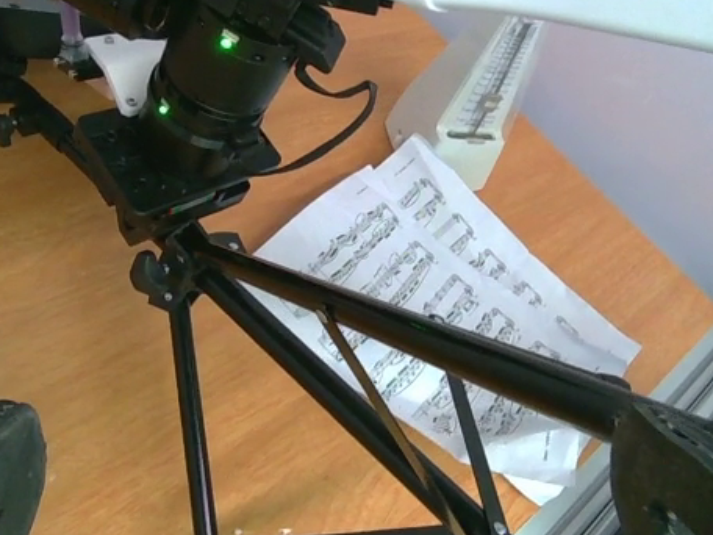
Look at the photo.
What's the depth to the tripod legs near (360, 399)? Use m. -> 0.287 meters
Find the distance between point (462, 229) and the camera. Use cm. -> 59.9 centimeters
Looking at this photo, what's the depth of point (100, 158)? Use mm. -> 303 millimeters
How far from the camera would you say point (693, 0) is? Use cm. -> 20.1 centimeters
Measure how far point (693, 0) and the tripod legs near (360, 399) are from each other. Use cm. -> 20.4 centimeters
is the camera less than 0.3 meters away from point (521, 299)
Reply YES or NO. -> NO
